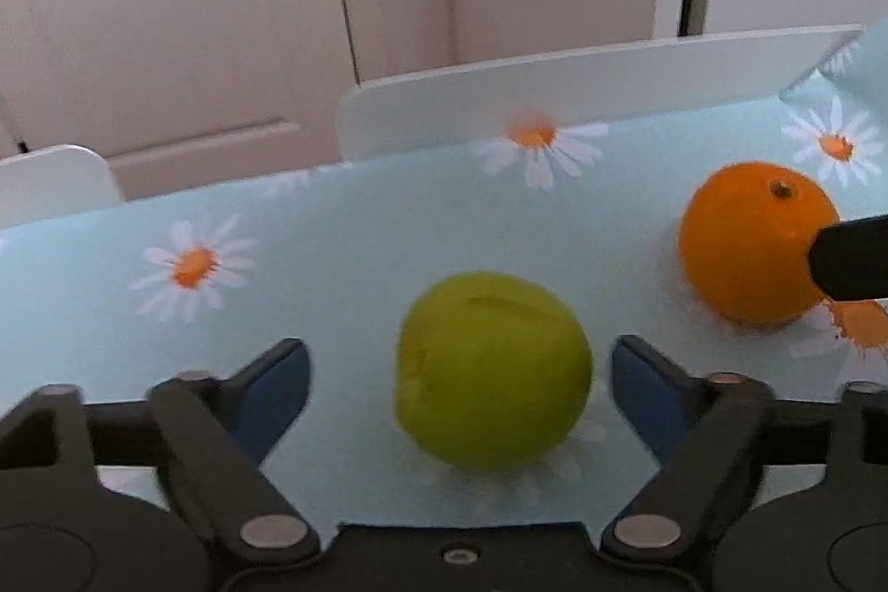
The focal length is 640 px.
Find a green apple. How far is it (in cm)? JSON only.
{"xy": [494, 358], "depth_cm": 14.6}
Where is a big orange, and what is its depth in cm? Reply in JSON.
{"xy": [749, 224], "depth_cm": 18.2}
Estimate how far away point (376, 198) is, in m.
0.254
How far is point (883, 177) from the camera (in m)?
0.244
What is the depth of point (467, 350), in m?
0.148
